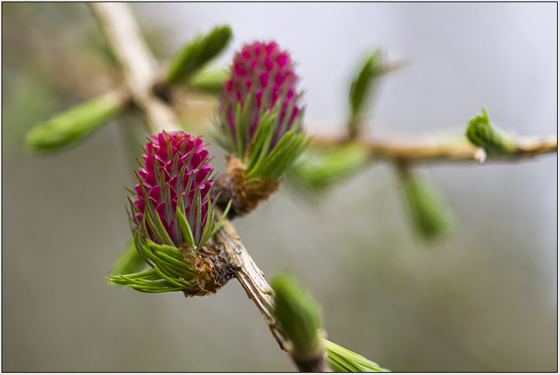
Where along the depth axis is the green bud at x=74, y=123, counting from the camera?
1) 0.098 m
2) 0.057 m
2)
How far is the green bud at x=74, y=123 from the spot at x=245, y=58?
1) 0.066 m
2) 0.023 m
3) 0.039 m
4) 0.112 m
2)
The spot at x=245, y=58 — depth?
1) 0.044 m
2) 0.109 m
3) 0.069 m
1)
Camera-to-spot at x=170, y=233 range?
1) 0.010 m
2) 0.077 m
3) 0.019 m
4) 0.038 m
4)
